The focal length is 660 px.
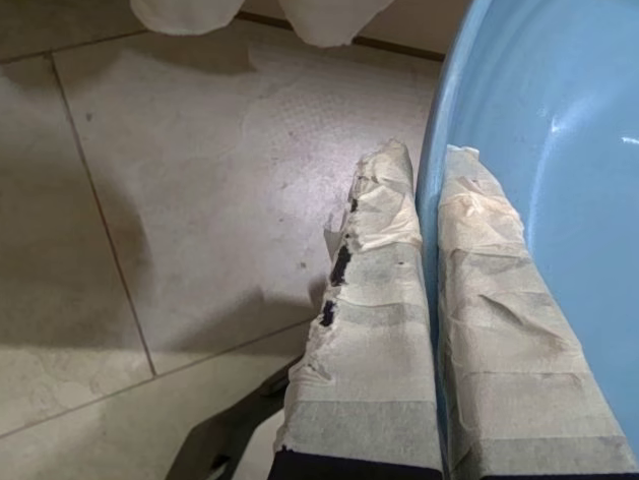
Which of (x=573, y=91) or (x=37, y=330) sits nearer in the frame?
(x=573, y=91)

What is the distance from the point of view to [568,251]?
0.155 metres

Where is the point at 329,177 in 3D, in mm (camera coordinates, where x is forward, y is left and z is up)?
(694, -12, 66)

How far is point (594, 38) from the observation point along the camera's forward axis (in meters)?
0.153

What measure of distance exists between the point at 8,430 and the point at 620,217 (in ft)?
1.986

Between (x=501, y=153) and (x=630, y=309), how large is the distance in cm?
5.3

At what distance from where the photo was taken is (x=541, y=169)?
0.152 metres

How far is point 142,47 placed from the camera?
629 mm

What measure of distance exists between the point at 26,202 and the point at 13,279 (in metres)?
0.069

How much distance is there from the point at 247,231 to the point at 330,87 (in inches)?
6.75

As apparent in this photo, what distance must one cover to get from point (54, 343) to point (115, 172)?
16.5 centimetres

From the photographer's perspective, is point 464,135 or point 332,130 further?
point 332,130

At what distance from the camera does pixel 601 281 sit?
15.7 cm

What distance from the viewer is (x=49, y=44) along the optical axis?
1.988 ft

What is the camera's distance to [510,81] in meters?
0.145

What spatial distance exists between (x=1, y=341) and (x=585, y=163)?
0.584m

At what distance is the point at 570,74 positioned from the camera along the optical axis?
152 mm

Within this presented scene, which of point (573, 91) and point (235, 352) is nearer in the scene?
point (573, 91)

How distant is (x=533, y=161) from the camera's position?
151mm

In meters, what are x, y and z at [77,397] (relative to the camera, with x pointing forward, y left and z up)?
(0.635, 0.221, -0.144)

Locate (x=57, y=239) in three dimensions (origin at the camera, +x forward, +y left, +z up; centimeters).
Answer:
(62.2, 23.7, 0.1)
